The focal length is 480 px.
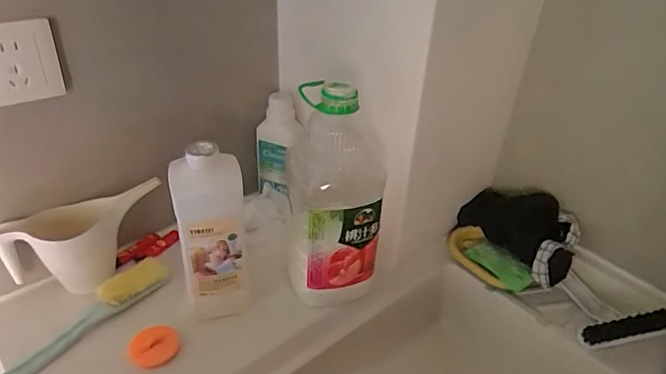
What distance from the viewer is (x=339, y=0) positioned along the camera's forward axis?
0.523 m

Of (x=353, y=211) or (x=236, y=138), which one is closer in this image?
(x=353, y=211)

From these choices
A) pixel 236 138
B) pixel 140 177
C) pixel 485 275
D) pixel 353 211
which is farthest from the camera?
pixel 236 138

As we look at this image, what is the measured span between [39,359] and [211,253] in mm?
234

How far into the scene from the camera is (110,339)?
0.585 metres

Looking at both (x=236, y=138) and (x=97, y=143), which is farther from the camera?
(x=236, y=138)

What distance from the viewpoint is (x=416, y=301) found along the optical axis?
2.321 feet

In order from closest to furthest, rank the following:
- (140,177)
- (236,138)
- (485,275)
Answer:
(140,177) → (485,275) → (236,138)

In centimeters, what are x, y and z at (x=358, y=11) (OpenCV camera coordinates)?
(3.0, -20.5, 56.2)

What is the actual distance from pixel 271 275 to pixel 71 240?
0.251 metres

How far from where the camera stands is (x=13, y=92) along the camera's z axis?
53.1cm

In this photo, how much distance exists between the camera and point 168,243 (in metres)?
0.729

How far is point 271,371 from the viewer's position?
56.3 cm

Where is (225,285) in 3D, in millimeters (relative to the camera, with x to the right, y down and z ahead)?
(-132, 121, 591)

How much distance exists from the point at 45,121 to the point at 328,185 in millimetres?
343

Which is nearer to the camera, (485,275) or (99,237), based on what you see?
(99,237)

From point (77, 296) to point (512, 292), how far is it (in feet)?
1.963

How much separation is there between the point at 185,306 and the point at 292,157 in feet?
0.742

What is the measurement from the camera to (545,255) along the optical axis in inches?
25.52

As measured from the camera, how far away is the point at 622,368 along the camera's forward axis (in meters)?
0.607

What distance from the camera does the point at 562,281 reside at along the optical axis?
26.99 inches

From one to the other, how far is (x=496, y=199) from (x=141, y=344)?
1.725 ft

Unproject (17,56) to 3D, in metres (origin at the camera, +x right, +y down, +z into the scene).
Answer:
(-0.335, -0.139, 0.512)
